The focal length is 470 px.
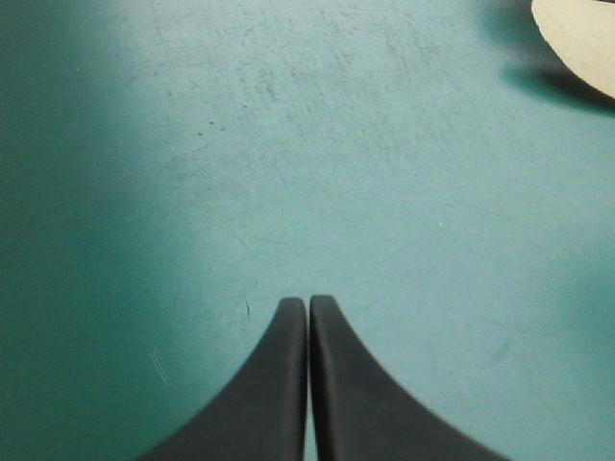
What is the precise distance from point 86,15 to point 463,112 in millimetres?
316

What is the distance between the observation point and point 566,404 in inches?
10.18

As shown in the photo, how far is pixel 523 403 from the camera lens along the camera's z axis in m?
0.257

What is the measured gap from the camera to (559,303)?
0.953ft

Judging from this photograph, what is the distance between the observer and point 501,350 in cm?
27.2

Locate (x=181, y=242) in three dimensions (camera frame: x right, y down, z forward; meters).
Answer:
(-0.076, 0.022, 0.294)

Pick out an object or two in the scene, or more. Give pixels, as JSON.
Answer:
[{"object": "box", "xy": [581, 39]}]

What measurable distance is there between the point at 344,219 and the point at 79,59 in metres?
0.240

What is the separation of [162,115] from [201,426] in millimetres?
310

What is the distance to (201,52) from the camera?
383mm

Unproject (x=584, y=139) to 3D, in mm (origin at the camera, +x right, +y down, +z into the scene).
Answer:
(216, -52, 369)

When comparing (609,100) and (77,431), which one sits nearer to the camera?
(77,431)

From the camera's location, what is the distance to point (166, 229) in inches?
11.75

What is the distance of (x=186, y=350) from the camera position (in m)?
0.260

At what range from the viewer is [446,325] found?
0.911ft

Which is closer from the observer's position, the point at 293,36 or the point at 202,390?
the point at 202,390

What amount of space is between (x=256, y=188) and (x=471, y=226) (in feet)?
0.477

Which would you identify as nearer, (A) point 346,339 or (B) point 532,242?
(A) point 346,339
